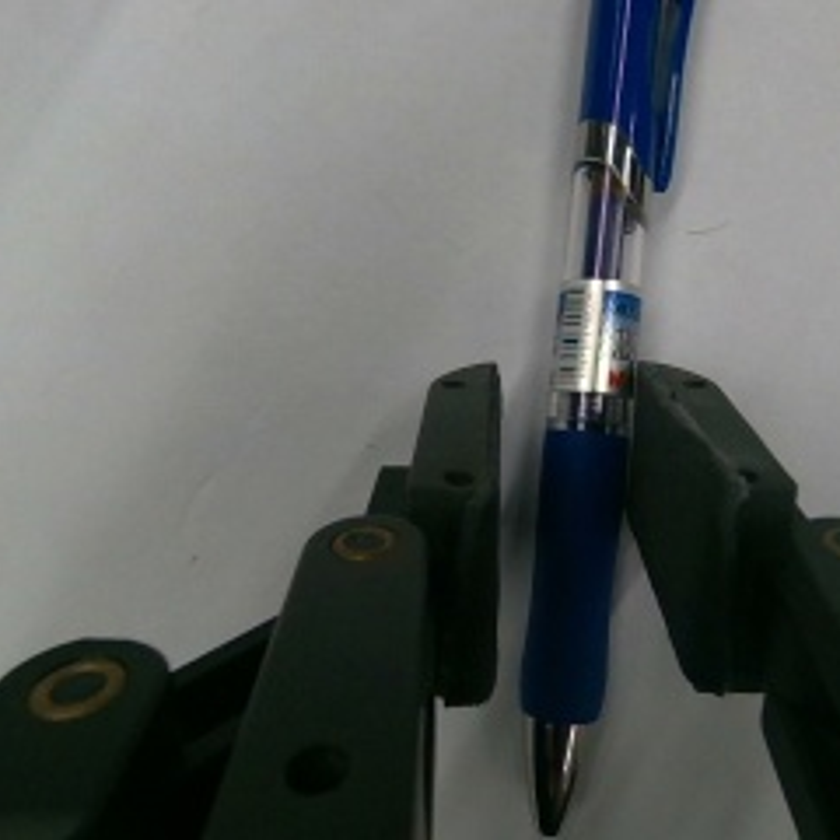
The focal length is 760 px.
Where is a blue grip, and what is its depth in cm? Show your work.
Pixel: (582, 463)
Edge pixels: (559, 723), (587, 430)
Span in pixels = √((587 - 559)² + (723 - 430)²) = 294 px
Real span ≈ 3.8 cm
Distance from the camera = focal length × real span / span in pixels = 760 × 3.8 / 294 = 9.8 cm
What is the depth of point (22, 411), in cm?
11.6
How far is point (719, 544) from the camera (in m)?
0.075
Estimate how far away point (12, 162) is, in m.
0.119
